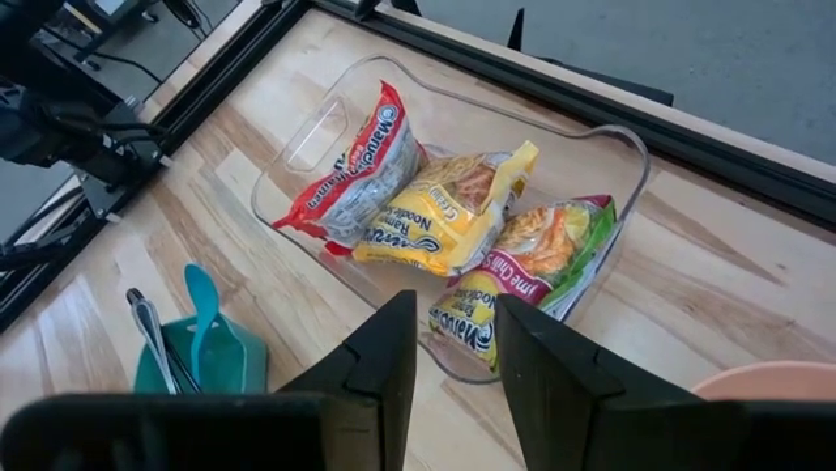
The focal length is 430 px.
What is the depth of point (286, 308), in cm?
41.4
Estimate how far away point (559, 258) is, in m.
0.23
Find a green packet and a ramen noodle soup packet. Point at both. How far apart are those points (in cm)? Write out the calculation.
Green packet: at (579, 275), depth ~ 22.4 cm
Ramen noodle soup packet: at (550, 241), depth ~ 24.3 cm
Difference in the image plane ~ 2.0 cm
Depth difference = 24.3 - 22.4 = 1.9 cm
Total distance = sqrt(difference in the image plane**2 + depth difference**2) = sqrt(2.0**2 + 1.9**2) = 2.8 cm
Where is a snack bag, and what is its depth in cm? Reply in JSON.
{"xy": [434, 230], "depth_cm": 28.9}
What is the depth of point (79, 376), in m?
0.49
